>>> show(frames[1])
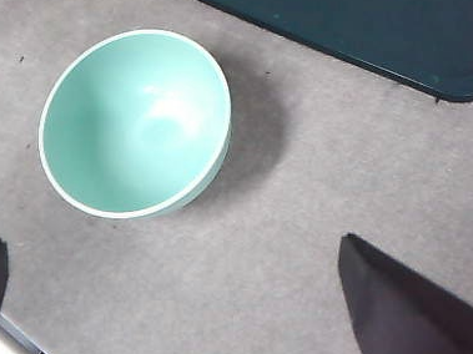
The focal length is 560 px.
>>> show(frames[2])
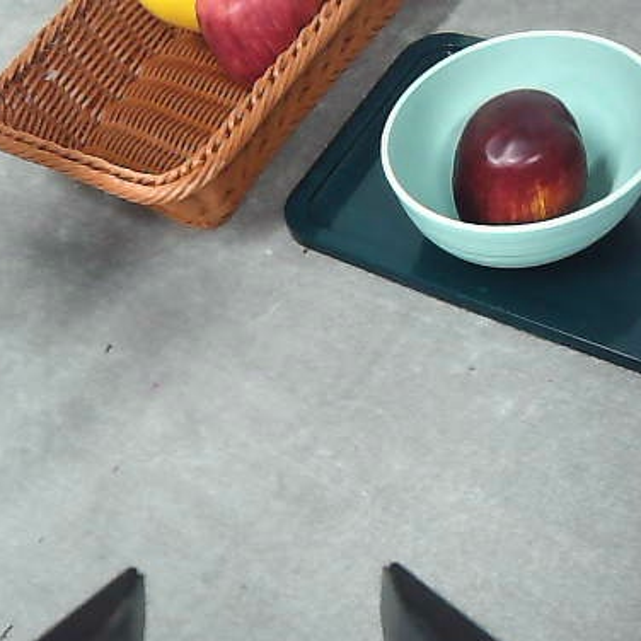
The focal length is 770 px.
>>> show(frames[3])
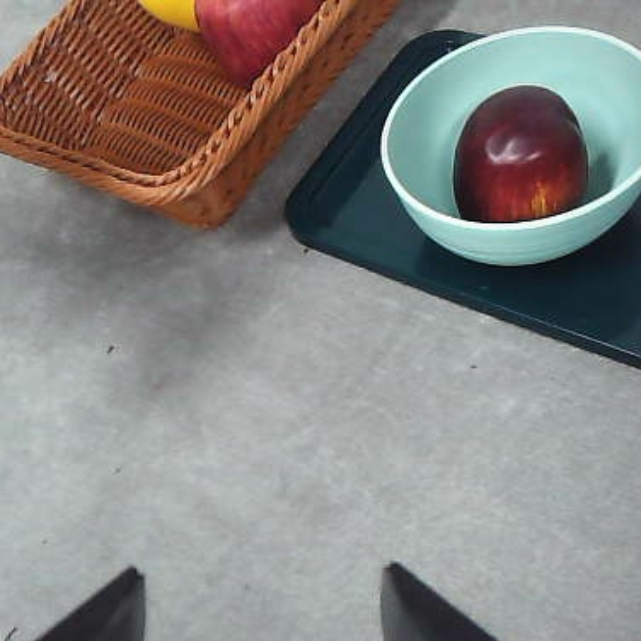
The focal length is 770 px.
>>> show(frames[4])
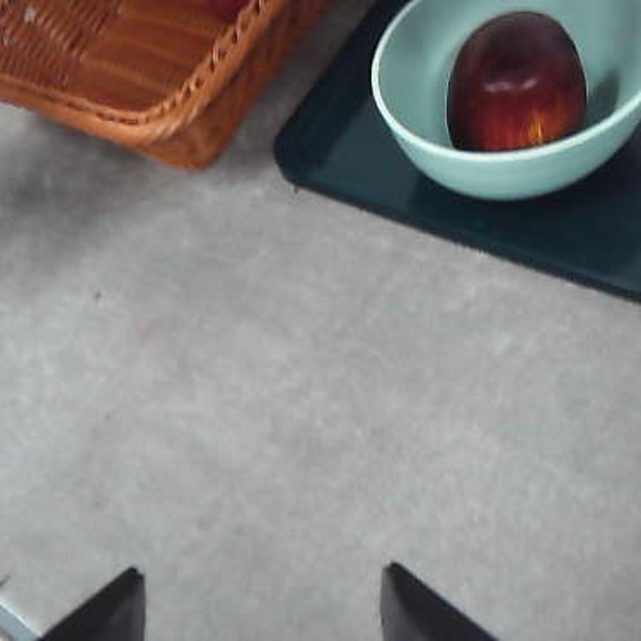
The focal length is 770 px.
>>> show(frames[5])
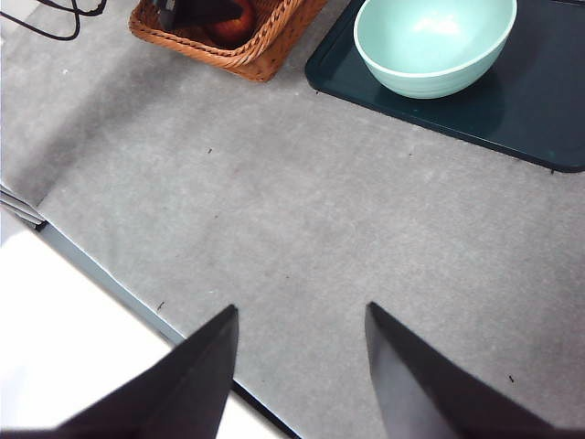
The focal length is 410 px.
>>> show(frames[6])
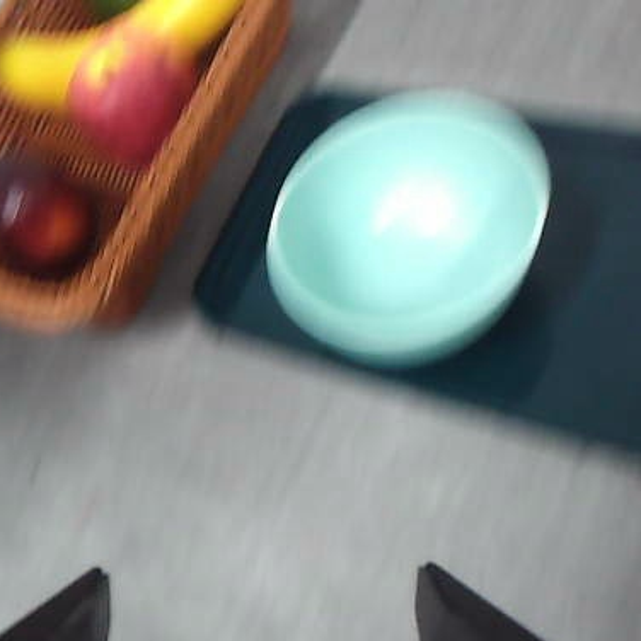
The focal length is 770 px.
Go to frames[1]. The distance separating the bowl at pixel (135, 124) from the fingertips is 11 in.
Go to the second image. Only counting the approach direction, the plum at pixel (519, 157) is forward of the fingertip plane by 9 in.
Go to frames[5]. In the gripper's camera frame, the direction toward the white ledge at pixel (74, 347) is down.
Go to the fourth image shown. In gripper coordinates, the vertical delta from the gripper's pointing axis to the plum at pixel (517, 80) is 3 in up.
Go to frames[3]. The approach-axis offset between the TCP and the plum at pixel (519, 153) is 9 in.
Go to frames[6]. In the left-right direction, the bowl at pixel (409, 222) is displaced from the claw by 3 in to the right.
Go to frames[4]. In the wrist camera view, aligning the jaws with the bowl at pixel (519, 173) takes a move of 4 in to the right and 2 in up.
